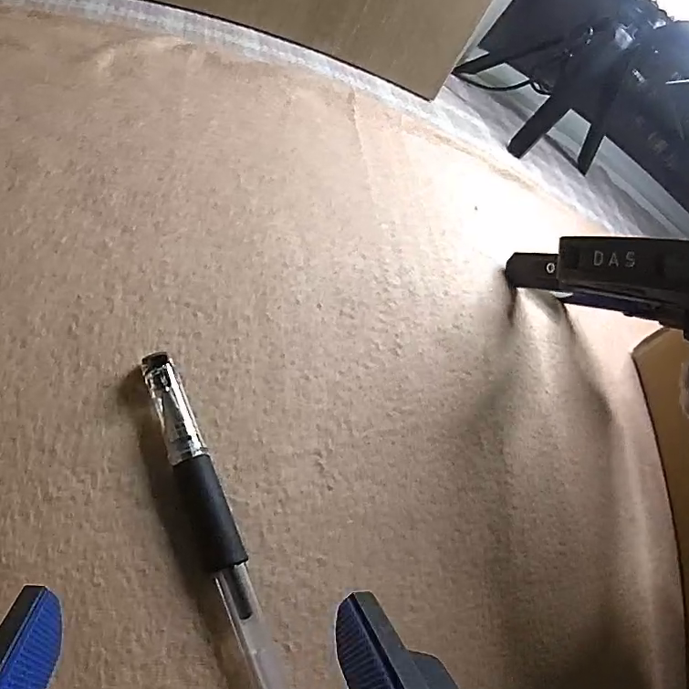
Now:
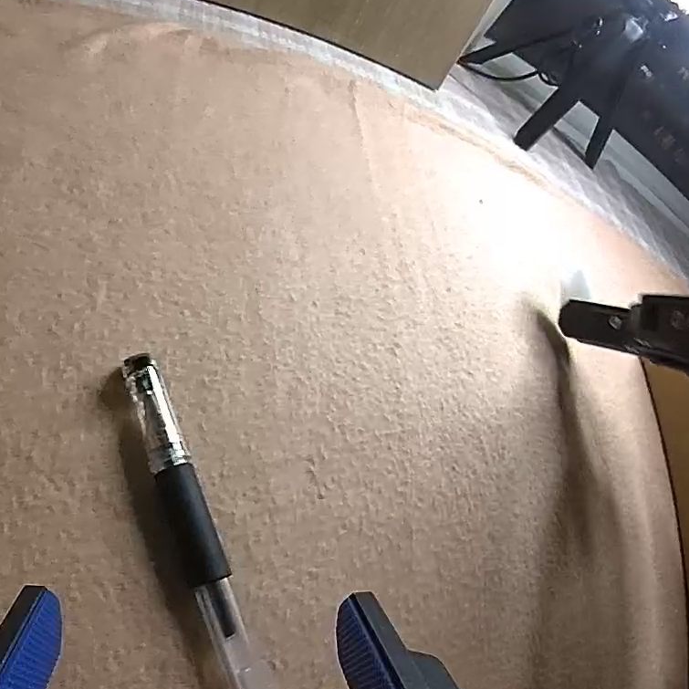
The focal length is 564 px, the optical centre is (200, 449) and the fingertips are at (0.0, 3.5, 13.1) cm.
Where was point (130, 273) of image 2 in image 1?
[144, 277]
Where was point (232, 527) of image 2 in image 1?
[246, 516]
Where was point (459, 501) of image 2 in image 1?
[459, 494]
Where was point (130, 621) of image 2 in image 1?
[152, 606]
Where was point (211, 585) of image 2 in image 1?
[229, 570]
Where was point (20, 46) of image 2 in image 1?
[31, 60]
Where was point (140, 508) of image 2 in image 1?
[159, 498]
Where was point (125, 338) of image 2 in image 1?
[141, 338]
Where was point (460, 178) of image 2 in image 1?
[455, 186]
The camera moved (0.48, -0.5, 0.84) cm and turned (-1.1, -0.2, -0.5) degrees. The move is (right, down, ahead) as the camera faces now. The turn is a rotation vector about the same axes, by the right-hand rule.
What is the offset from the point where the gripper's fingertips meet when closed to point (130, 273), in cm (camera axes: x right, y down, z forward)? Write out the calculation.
Match in image 1: (144, 277)
Lens distortion: too large to triangulate
Depth by eye ≈ 17.0 cm
Right of the camera ≈ -2.2 cm
Down from the camera ≈ -5.5 cm
From the fingertips = (right, down, depth) − fingertips = (-2.2, -5.5, 17.0) − (0.0, 3.5, 13.1) = (-2.2, -9.0, 3.9) cm
Between the fingers? no
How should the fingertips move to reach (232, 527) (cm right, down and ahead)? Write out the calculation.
Match in image 1: (246, 516)
Lens distortion: small
Without the rotation = (246, 516) rotated by (1.1, 0.2, 0.5) degrees = (247, 505)
Parallax in y = 505 − 527 = -22 px
Pixels from centre = 505 − 449 = 56 px
Depth = (focal length × move down − pixels from centre × move ahead) ÷ parallax = (564 × (-0.5) − 56 × 0.84) ÷ (-22) = (-282 − 47.04) ÷ (-22) = -329.04 ÷ (-22) = 15.0 cm
Right of the camera = (x − centre x) × depth ÷ focal length = (232 − 200) × 15.0 ÷ 564 = 0.9 cm
Down from the camera = (y − centre y) × depth ÷ focal length = (527 − 449) × 15.0 ÷ 564 = 2.1 cm
From the fingertips = (right, down, depth) − fingertips = (0.9, 2.1, 15.0) − (0.0, 3.5, 13.1) = (0.9, -1.4, 1.9) cm
Between the fingers? no
